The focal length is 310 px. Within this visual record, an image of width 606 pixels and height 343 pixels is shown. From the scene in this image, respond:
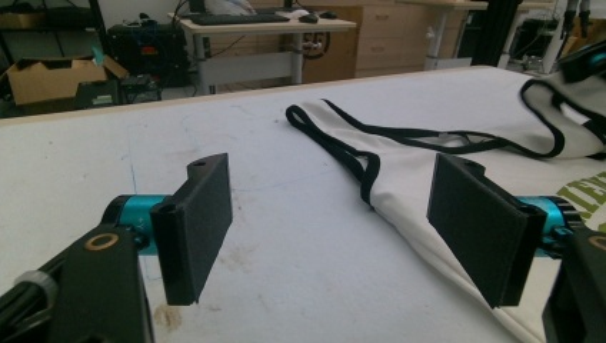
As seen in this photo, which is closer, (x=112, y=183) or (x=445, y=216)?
(x=445, y=216)

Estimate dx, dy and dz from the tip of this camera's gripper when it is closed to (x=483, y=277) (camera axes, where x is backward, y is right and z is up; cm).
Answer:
(2.9, 3.8, -2.6)

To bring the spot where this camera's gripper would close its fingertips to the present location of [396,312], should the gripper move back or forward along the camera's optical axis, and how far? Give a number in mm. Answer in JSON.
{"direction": "forward", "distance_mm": 35}

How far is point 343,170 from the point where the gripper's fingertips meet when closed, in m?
0.145

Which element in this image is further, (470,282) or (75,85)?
(75,85)

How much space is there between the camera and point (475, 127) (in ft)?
1.136

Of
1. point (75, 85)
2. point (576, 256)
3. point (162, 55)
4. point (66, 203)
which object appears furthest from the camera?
point (162, 55)

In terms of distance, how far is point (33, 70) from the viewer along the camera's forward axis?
1.452 m

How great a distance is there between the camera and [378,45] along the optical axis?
232.8 centimetres

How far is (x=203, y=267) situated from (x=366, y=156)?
189mm

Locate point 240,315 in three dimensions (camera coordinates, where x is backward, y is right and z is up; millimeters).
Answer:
(-142, -29, -66)

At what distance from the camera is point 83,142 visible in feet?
0.924

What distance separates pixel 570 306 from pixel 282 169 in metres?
0.204

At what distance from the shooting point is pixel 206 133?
30.5 centimetres

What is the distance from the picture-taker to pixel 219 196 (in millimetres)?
98

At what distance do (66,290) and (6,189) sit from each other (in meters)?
0.234

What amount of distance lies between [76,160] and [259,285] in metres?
0.202

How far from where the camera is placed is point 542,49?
2862 mm

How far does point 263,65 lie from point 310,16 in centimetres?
40.0

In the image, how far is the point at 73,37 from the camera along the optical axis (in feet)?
6.635

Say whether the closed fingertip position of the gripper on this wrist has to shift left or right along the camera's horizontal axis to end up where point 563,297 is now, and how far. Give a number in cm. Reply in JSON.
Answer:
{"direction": "right", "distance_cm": 4.8}

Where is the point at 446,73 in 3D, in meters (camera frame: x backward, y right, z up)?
(-0.562, 0.261, 0.178)

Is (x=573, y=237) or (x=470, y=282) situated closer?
(x=573, y=237)

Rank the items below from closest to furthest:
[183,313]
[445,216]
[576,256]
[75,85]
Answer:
[576,256] → [445,216] → [183,313] → [75,85]

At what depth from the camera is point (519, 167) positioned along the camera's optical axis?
270 mm

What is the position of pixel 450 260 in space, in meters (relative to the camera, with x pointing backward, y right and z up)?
(-0.171, 0.082, -0.049)

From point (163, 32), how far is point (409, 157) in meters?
2.095
